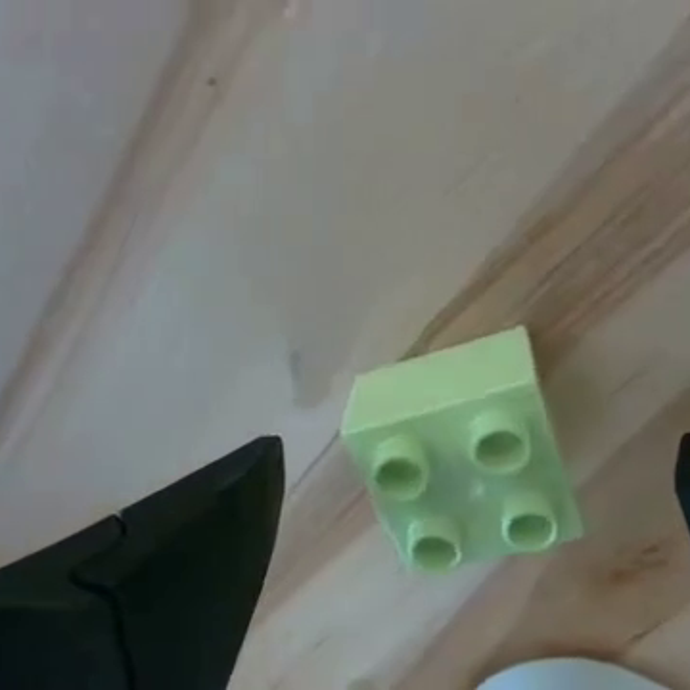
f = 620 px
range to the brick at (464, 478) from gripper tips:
1.3 centimeters
